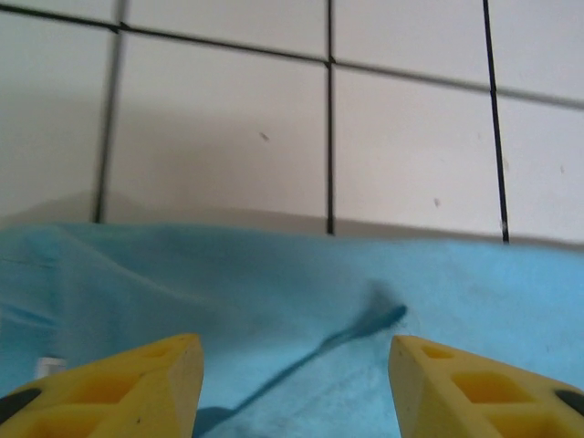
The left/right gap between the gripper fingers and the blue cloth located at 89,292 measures 3.1 in to the left.
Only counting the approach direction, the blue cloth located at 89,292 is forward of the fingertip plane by 1.7 in.
